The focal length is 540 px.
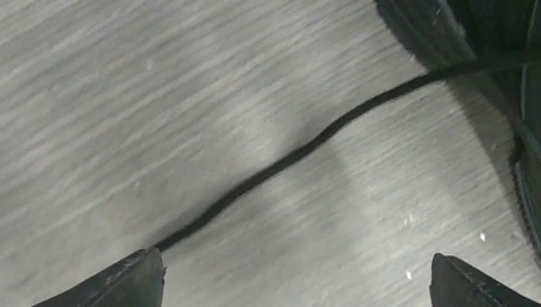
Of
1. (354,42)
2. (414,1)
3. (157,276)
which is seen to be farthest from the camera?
(354,42)

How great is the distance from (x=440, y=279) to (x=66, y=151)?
0.443 feet

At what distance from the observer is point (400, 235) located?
213mm

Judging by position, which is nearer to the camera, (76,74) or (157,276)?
(157,276)

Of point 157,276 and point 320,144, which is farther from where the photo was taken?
point 320,144

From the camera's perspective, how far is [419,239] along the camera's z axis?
21.4 centimetres

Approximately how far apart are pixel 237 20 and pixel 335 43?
37 mm

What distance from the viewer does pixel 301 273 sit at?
0.210 metres

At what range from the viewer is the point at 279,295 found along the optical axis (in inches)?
8.28

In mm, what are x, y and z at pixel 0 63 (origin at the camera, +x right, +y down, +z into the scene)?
(-91, -30, 192)

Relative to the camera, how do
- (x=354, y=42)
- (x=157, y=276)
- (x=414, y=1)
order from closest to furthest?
(x=157, y=276), (x=414, y=1), (x=354, y=42)

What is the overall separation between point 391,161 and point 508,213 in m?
0.056

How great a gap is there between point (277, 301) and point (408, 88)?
9.7 centimetres

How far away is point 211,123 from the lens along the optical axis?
201 mm

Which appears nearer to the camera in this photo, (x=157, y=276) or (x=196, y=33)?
(x=157, y=276)

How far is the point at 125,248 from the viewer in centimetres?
20.2

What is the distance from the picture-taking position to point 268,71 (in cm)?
20.2

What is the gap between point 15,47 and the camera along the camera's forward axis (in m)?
0.192

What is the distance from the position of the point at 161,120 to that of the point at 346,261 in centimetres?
8.9

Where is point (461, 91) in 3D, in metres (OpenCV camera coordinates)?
(0.075, -0.024, 0.211)

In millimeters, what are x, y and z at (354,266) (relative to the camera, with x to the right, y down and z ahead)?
(34, 45, 213)

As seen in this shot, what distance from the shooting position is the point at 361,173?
0.209 m
